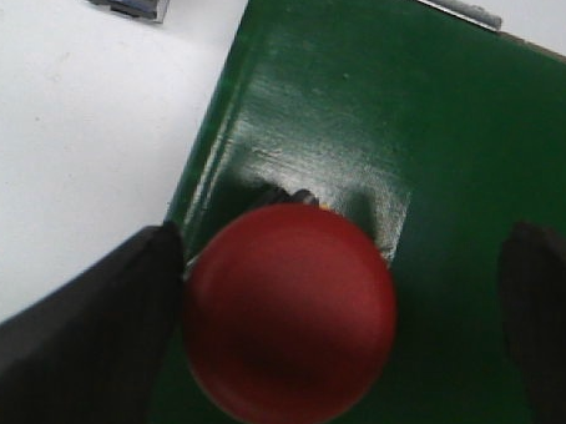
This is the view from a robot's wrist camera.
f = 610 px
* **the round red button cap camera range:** 4.5 inches
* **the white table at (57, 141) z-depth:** 9.4 inches
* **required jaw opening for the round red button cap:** 1.6 inches
